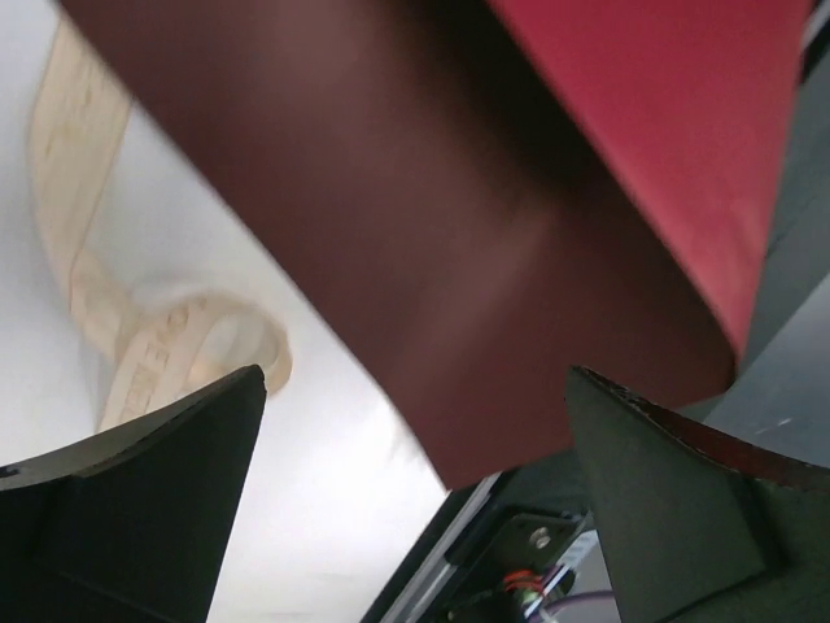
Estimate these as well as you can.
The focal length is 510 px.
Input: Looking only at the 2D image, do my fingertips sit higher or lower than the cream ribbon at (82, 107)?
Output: lower
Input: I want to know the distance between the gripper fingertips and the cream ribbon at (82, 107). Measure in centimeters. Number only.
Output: 14
